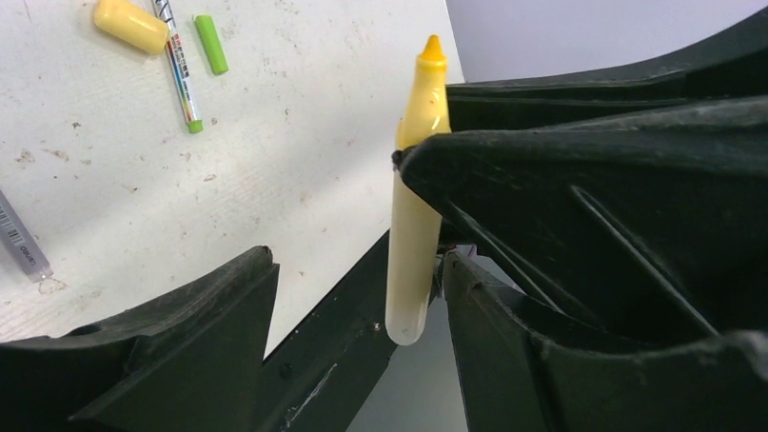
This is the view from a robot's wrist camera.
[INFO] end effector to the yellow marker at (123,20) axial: 0.168m
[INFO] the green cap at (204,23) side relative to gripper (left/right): left
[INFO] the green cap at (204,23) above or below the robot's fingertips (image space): above
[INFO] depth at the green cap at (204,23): 0.307m
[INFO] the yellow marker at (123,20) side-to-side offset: left: 0.152m
